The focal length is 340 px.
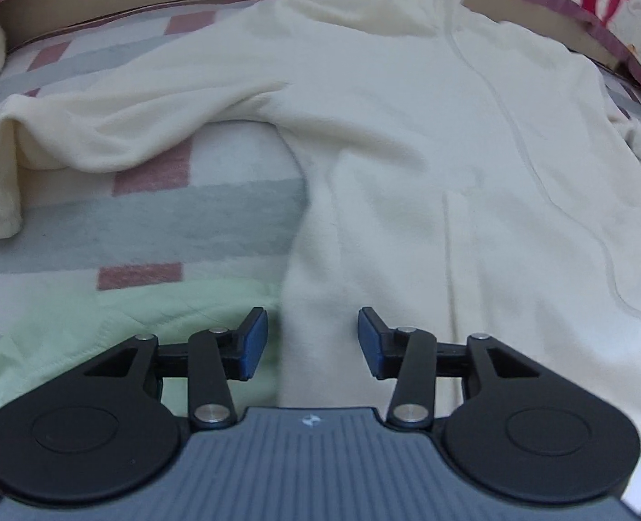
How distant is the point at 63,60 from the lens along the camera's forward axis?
301 mm

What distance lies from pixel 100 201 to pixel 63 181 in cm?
5.1

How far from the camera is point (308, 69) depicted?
0.925ft

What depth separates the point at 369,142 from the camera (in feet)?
0.76

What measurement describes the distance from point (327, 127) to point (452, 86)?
0.18 meters

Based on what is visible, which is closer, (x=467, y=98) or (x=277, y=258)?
(x=277, y=258)

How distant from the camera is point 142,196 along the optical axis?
0.22m

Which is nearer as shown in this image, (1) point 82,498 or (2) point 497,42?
(1) point 82,498

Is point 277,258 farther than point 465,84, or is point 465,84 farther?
point 465,84

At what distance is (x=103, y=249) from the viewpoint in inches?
7.64

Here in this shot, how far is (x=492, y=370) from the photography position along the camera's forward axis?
76 millimetres

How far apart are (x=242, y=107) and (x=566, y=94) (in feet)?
1.54

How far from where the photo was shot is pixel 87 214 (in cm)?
20.4

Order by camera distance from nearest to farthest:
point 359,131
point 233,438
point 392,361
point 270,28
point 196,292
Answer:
point 233,438 < point 392,361 < point 196,292 < point 359,131 < point 270,28

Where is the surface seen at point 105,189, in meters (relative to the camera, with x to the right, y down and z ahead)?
(-0.162, -0.053, 0.216)

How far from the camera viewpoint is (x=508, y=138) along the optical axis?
0.28 metres

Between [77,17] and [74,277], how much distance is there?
50.9cm

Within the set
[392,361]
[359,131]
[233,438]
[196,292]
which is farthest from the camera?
[359,131]

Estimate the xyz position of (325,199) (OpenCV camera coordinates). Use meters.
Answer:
(0.003, -0.037, 0.204)

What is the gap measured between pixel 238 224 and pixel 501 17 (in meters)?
0.57

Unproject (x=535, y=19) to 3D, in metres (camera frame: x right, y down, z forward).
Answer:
(0.386, -0.420, 0.388)

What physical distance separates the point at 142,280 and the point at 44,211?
119 millimetres

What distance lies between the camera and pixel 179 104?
0.764 feet
